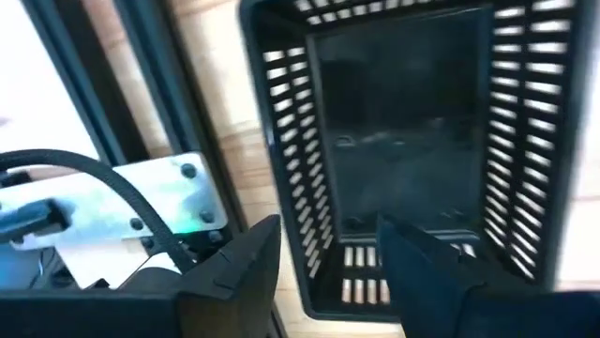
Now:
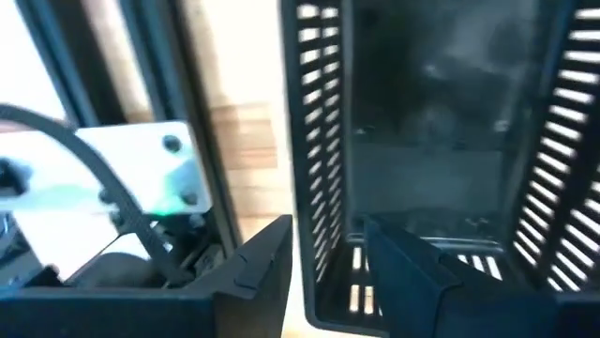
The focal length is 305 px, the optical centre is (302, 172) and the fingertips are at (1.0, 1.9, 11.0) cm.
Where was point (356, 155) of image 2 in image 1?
[338, 164]
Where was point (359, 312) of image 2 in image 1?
[352, 303]
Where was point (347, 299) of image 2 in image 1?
[340, 291]
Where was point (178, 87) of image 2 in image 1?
[190, 124]
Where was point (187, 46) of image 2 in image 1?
[195, 89]
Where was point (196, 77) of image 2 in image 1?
[204, 114]
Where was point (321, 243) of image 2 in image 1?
[310, 243]
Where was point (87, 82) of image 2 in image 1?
[115, 127]
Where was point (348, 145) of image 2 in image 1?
[328, 157]
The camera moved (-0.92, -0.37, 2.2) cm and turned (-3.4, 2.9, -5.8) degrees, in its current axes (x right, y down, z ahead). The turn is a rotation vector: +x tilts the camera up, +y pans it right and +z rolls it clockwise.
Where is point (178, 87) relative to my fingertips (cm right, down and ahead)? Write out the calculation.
Match in image 1: (190, 124)
Lens distortion: small
Corrected for the turn = (190, 124) rotated by (3.4, -2.9, 5.8) degrees = (177, 92)
Shift in y = 92 - 87 = 5 px, too small to triangulate
Depth ≈ 13.2 cm
Right of the camera = (x - centre x) × depth / focal length = (178 - 302) × 13.2 / 305 = -5.4 cm
Down from the camera = (y - centre y) × depth / focal length = (87 - 172) × 13.2 / 305 = -3.7 cm
Offset = (right, down, depth) - fingertips = (-5.4, -3.7, 13.2) - (1.0, 1.9, 11.0) = (-6.4, -5.6, 2.2) cm
Between the fingers? no
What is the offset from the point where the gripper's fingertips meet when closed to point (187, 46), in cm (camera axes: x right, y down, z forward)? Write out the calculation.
Match in image 1: (195, 89)
Lens distortion: small
Corrected for the turn = (195, 89) rotated by (3.4, -2.9, 5.8) degrees = (185, 56)
Shift in y = 56 - 46 = 10 px
Pixels from centre = 56 - 172 = -116 px
Depth = (focal length × move down - pixels from centre × move ahead) / shift = (305 × (-0.37) - (-116) × 2.2) / 10 = (-112.85 - (-255.2)) / 10 = 142.35 / 10 = 14.2 cm
Right of the camera = (x - centre x) × depth / focal length = (187 - 302) × 14.2 / 305 = -5.4 cm
Down from the camera = (y - centre y) × depth / focal length = (46 - 172) × 14.2 / 305 = -5.9 cm
Offset = (right, down, depth) - fingertips = (-5.4, -5.9, 14.2) - (1.0, 1.9, 11.0) = (-6.4, -7.8, 3.2) cm
Between the fingers? no
